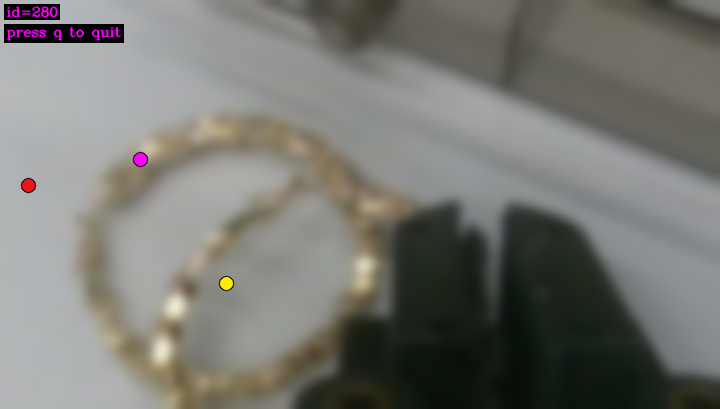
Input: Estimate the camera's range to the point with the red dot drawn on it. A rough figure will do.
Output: 128 millimeters
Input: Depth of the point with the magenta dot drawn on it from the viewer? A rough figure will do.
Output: 129 millimeters
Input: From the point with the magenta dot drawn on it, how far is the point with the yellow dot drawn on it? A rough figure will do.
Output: 26 millimeters
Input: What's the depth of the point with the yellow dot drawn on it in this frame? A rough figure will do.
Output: 118 millimeters
